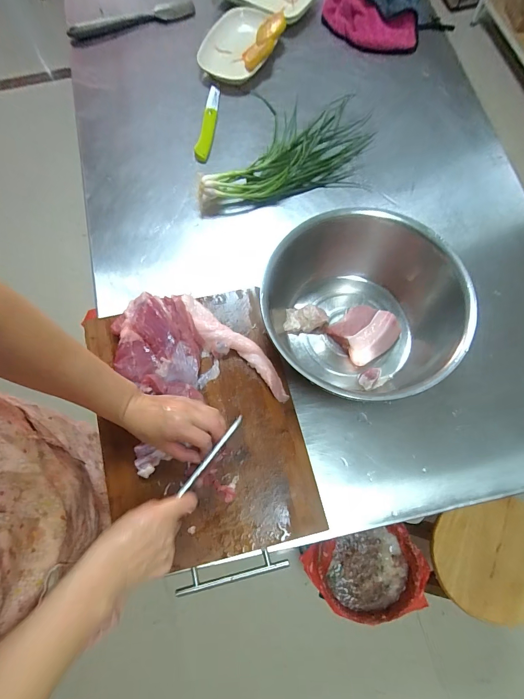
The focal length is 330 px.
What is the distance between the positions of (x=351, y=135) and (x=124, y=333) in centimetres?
54.9

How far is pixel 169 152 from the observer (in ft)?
2.220

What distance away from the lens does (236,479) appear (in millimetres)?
417

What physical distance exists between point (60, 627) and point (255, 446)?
275 mm

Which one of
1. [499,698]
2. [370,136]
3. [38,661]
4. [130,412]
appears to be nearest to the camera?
[38,661]

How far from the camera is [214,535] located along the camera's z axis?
0.385 m

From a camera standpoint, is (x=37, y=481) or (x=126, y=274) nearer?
(x=37, y=481)

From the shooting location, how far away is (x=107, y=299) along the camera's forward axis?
64.3cm

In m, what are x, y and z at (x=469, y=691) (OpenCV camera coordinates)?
(0.639, 1.054, 0.849)

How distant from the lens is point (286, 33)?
2.575 feet

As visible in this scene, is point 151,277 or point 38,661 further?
point 151,277

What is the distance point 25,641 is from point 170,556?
130mm

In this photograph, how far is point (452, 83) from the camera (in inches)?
29.88

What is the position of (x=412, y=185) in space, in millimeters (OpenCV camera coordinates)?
(265, -272, 661)

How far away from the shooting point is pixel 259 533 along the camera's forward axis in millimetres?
389

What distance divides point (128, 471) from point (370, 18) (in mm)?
970

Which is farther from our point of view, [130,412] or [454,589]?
[454,589]

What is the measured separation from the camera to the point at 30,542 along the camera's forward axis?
300 millimetres

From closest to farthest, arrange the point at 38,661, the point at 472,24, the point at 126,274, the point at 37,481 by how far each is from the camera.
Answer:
the point at 38,661
the point at 37,481
the point at 126,274
the point at 472,24

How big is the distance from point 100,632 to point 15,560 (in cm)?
27.7

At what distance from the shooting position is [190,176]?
2.128ft

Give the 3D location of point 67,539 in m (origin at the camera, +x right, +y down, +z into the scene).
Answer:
(-0.215, 0.213, 0.330)

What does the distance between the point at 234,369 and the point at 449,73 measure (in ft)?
2.396
